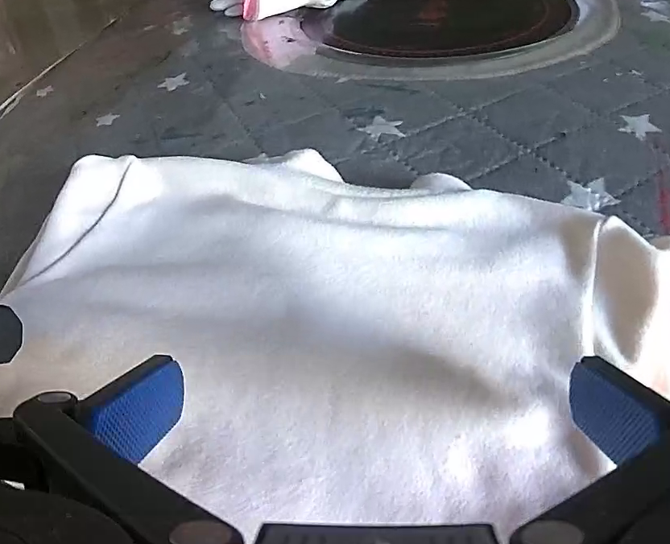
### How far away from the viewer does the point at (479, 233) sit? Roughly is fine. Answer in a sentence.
Seen from the camera, the point at (479, 233) lies at a depth of 22 centimeters.

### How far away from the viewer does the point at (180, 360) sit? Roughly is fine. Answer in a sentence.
Seen from the camera, the point at (180, 360) lies at a depth of 19 centimeters.

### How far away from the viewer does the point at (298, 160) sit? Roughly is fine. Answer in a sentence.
Seen from the camera, the point at (298, 160) lies at a depth of 27 centimeters.

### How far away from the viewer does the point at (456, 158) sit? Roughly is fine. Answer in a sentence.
Seen from the camera, the point at (456, 158) lies at a depth of 29 centimeters.

